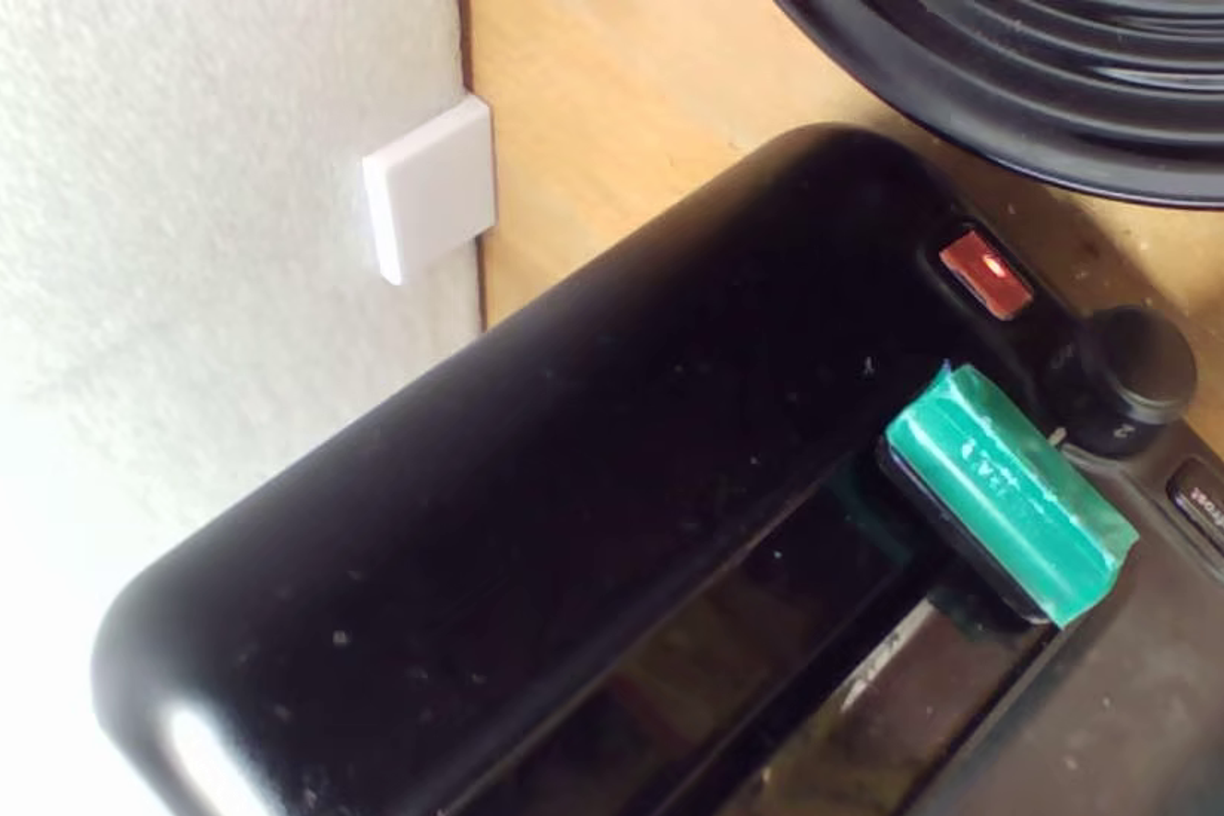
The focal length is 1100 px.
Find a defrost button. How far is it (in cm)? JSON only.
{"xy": [1214, 512], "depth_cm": 25.7}
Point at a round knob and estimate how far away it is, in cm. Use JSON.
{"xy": [1128, 373], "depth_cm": 24.3}
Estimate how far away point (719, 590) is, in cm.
21.3
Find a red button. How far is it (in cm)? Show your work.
Position in the image: (987, 271)
Edges: (955, 240), (1022, 310)
Apparent span = sqrt((1022 - 955)**2 + (310 - 240)**2) = 97 px
Physical span ~ 2.3 cm
Distance from the camera = focal length * physical span / apparent span = 1100 * 2.3 / 97 = 26.1 cm
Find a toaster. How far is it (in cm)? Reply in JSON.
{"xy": [600, 448], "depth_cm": 21.6}
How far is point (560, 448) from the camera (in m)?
0.214
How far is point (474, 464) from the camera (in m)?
0.208
